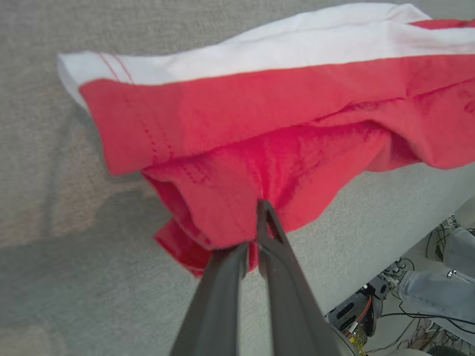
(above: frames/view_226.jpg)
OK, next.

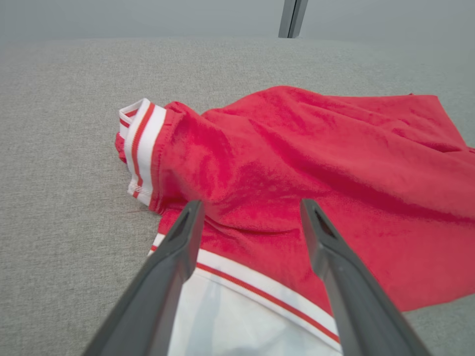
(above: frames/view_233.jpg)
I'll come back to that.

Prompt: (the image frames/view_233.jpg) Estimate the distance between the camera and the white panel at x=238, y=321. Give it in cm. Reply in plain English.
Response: In camera coordinates, the white panel at x=238, y=321 has a depth of 14.8 cm.

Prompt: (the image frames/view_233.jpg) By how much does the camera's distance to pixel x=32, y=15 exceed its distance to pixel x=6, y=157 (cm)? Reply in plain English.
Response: The depth of pixel x=32, y=15 exceeds that of pixel x=6, y=157 by 29.1 cm.

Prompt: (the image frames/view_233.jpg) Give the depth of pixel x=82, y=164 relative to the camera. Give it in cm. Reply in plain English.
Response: Relative to the camera, pixel x=82, y=164 sits at a depth of 20.9 cm.

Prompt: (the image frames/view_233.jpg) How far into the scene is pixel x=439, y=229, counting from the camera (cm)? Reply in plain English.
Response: The distance from the camera to pixel x=439, y=229 is 18.4 cm.

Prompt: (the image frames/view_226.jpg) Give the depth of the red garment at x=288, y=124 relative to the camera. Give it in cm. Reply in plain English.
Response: Judging by eye, the red garment at x=288, y=124 is 13.0 cm from the camera.

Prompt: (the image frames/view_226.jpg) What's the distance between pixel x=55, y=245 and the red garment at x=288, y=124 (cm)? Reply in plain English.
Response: distance from pixel x=55, y=245 to the red garment at x=288, y=124 is roughly 13.1 cm

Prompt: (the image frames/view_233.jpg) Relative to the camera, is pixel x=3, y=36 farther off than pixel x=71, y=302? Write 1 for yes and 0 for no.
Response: 1

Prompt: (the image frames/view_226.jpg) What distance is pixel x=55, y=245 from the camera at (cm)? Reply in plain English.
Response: Looking through the camera, pixel x=55, y=245 is about 12.3 cm away.

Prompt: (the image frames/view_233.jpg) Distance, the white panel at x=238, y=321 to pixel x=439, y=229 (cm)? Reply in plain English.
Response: The white panel at x=238, y=321 and pixel x=439, y=229 are 17.4 cm apart.

